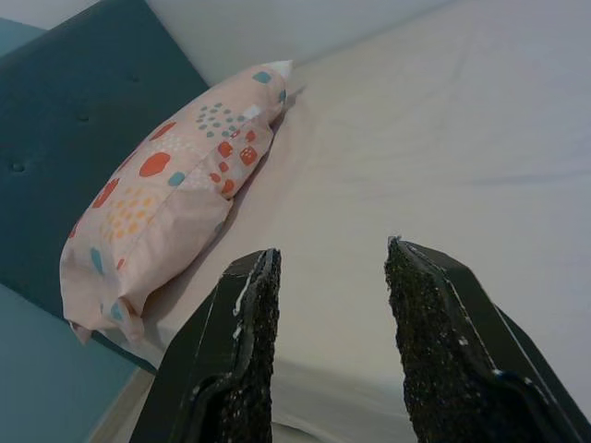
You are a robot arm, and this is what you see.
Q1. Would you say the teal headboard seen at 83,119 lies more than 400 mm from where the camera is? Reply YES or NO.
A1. YES

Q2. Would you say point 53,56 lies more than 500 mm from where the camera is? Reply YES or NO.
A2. YES

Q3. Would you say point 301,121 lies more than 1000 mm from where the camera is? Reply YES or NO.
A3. NO

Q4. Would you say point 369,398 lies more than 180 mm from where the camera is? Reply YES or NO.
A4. YES

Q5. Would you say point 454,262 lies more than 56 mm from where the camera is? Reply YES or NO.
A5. YES

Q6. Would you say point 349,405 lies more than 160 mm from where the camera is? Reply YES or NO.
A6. YES

